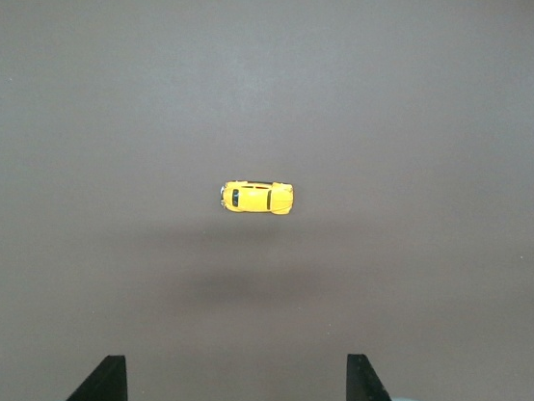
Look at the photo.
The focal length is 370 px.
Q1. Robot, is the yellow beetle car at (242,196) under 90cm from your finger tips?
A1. yes

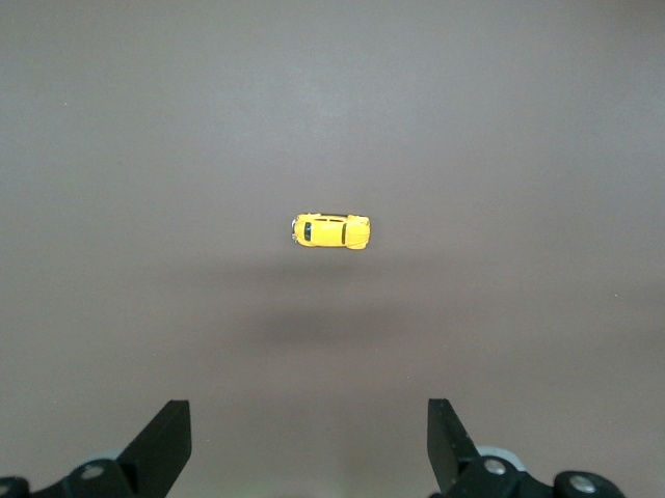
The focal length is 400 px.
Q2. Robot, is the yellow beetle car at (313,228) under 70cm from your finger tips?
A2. yes

